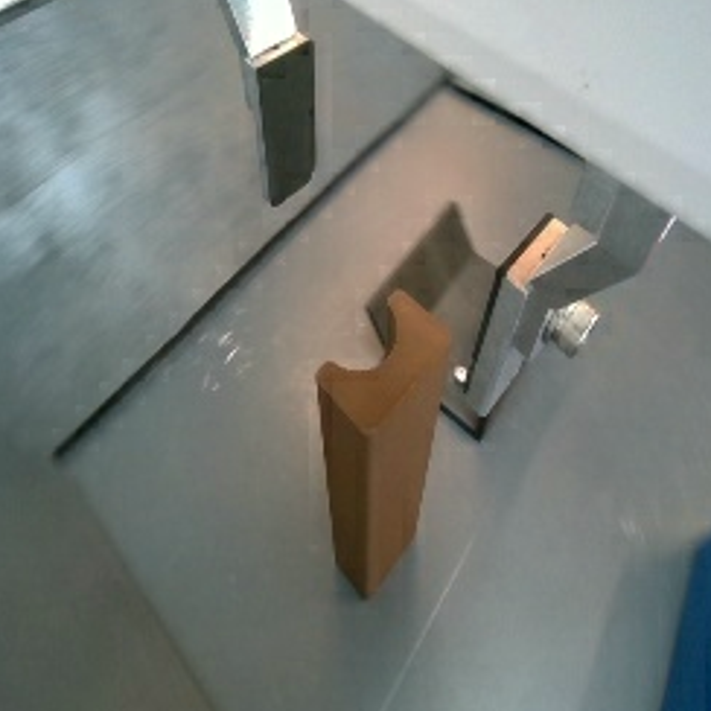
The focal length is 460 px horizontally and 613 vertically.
Report the depth value at pixel 700,569. (in centimeters) A rough figure will do. Digits only.
Answer: 27
Taking depth into account, what's the distance between pixel 27,467 and pixel 249,552 in centimeters? A rough figure will do. Digits only.
Answer: 15
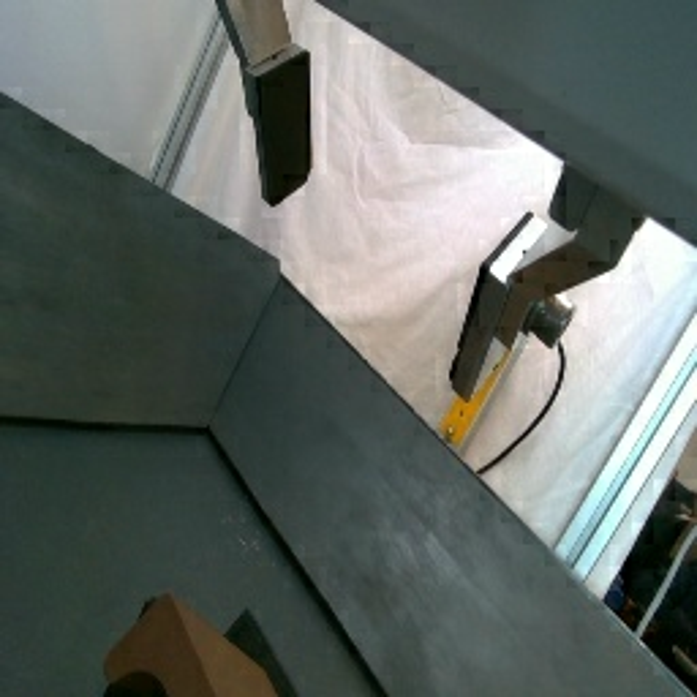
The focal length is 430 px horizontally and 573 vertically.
Report the depth value at pixel 695,401. (in centimeters) A rough figure will do. Digits only.
Answer: 47
Taking depth into account, what's the distance between pixel 695,401 and pixel 652,262 in centimeters? A rough figure will do. Digits only.
Answer: 13
